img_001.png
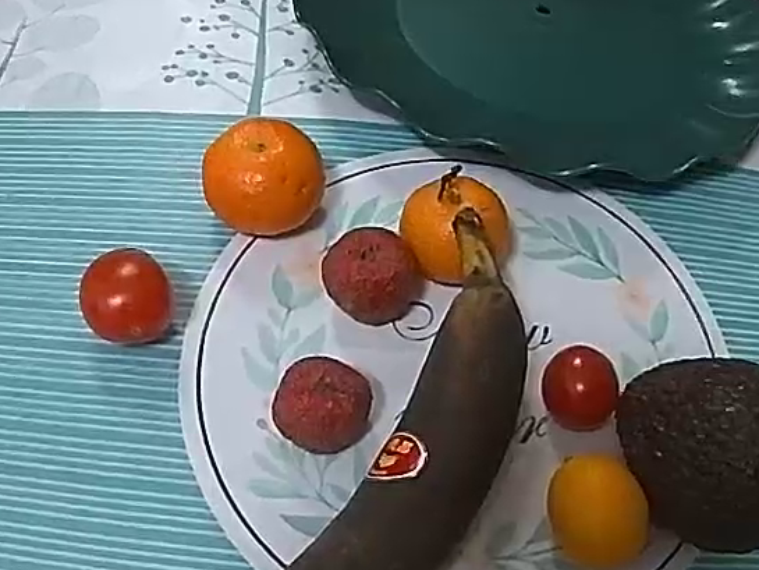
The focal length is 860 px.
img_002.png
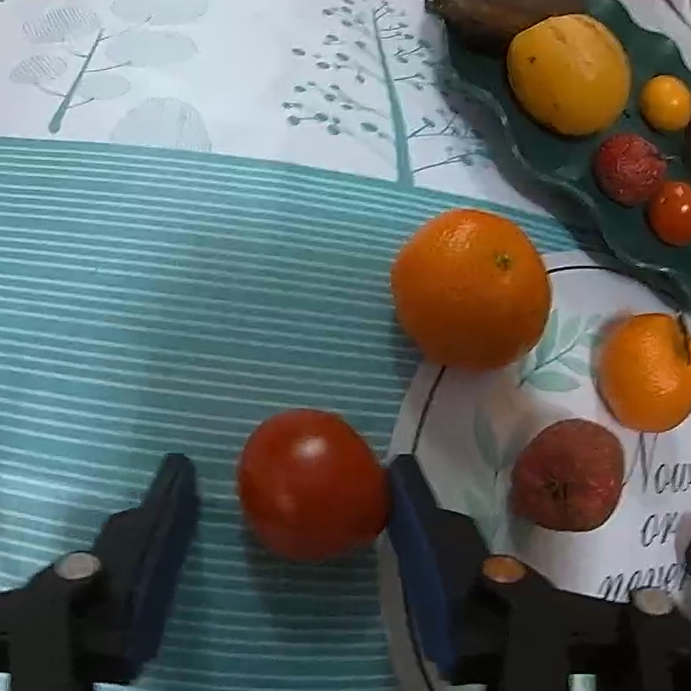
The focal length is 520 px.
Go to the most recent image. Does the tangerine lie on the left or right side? right
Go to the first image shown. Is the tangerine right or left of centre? left
